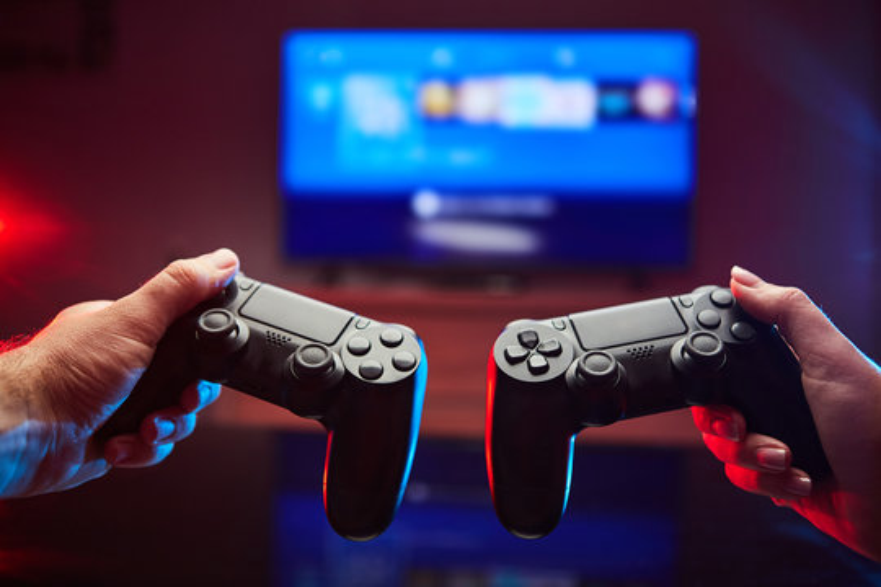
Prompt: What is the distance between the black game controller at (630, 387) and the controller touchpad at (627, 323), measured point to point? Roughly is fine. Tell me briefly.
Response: Roughly 34 millimetres in a straight line.

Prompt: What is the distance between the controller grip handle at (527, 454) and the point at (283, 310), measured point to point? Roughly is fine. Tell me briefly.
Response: Roughly 145 millimetres in a straight line.

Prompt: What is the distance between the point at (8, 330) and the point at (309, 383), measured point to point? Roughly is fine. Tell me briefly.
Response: Roughly 177 millimetres in a straight line.

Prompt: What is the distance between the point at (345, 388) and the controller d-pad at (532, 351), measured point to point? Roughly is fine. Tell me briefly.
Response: Roughly 93 millimetres in a straight line.

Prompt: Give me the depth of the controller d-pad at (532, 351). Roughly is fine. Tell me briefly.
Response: Maybe 439 millimetres.

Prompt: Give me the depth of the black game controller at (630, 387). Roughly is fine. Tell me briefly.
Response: Looks like 442 millimetres.

